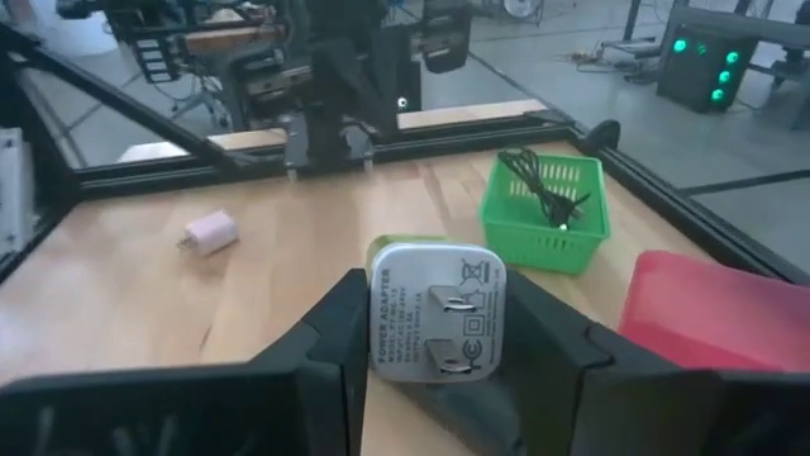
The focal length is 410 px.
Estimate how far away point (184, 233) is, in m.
0.482
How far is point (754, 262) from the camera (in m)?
0.378
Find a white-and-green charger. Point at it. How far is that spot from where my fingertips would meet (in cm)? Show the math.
Where the fingertips would meet: at (443, 295), depth: about 10.9 cm
White-and-green charger: at (436, 310), depth: about 9.2 cm
Ahead = object depth - fingertip depth = 9.2 - 10.9 = -1.7 cm
Right of the fingertips: about -0.3 cm
Down from the fingertips: about 0.1 cm
Straight-line distance = sqrt(ahead^2 + right^2 + down^2) = sqrt((-1.7)^2 + (-0.3)^2 + 0.1^2) = 1.7 cm
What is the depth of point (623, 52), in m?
3.672
